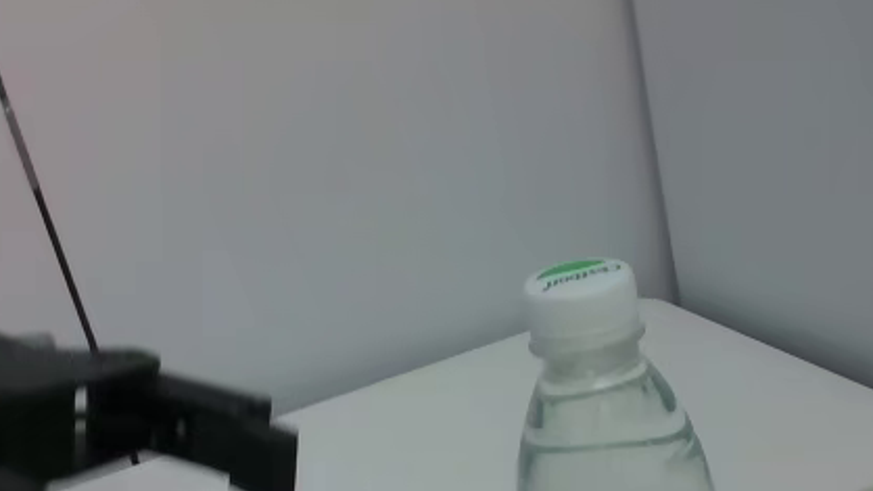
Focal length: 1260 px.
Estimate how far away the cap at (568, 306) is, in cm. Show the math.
Actual size ~ 3.0 cm
Edge pixels: (530, 313), (637, 296)
Apparent size = sqrt((637 - 530)**2 + (313 - 296)**2) = 108 px
Distance = focal length * actual size / apparent size = 1260 * 3.0 / 108 = 35.0 cm
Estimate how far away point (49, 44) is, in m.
0.695
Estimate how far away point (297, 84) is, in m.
0.751
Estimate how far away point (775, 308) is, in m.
0.764
